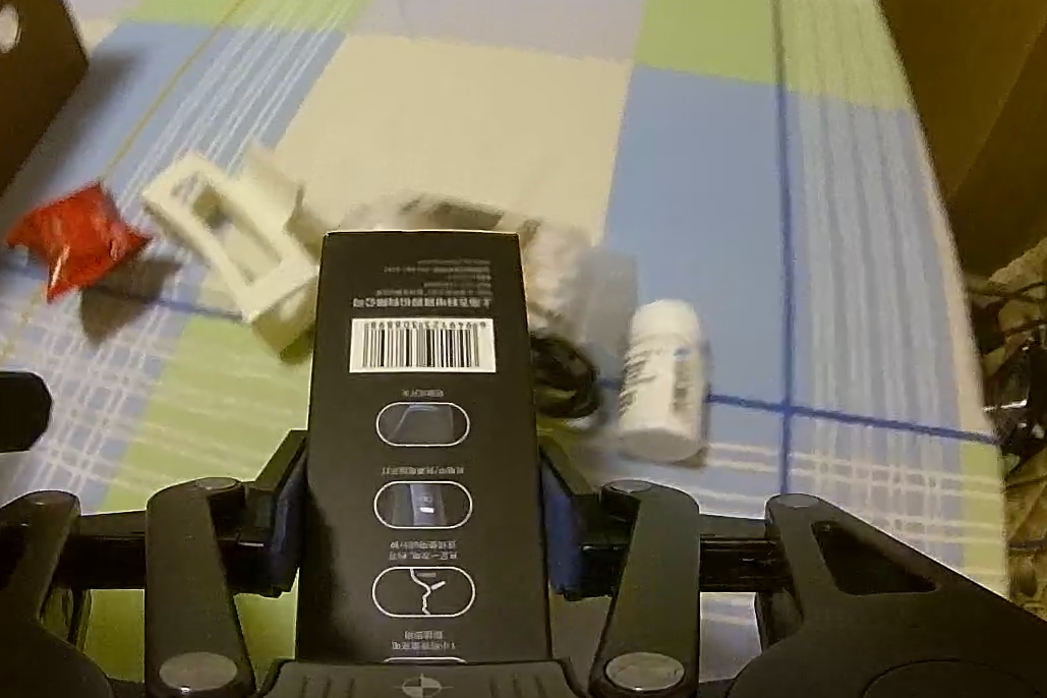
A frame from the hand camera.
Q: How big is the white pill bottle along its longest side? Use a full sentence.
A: Lengthwise, the white pill bottle comes in at around 54 mm.
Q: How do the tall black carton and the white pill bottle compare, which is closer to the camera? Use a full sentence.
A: Comparing how far the tall black carton and the white pill bottle are from the camera, the nearer is the tall black carton.
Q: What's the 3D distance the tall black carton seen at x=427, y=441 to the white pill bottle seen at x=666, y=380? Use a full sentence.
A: The white pill bottle lies at a distance from the tall black carton of about 129 mm.
